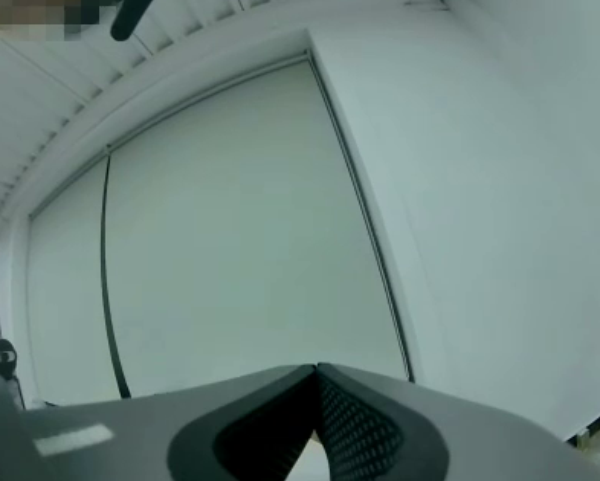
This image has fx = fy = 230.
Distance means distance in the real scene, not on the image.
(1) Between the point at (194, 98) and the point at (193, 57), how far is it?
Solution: About 288 millimeters
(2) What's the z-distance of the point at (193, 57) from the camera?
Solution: About 1259 millimeters
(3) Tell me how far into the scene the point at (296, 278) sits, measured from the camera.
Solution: About 1034 millimeters
